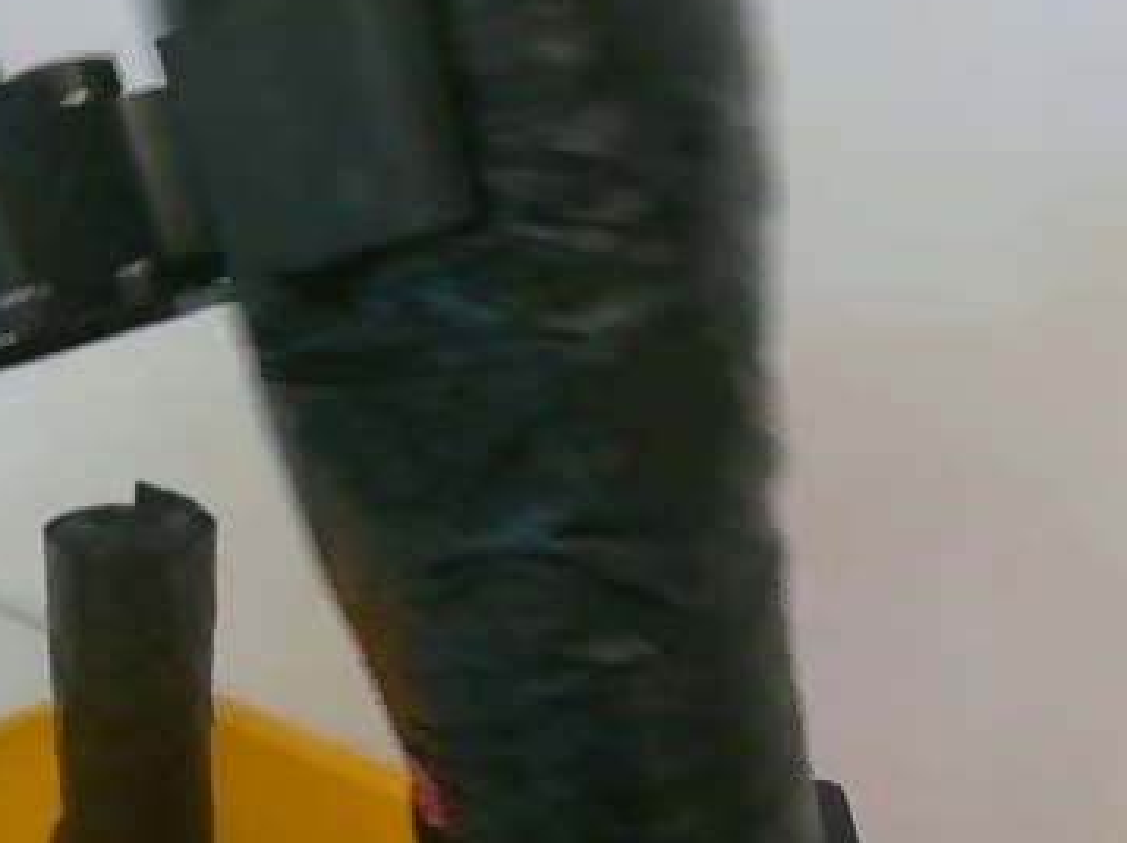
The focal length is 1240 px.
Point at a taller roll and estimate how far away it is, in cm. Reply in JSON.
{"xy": [514, 404], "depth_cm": 9.9}
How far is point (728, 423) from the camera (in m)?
0.105
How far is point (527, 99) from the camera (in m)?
0.092
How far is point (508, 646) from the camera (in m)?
0.110
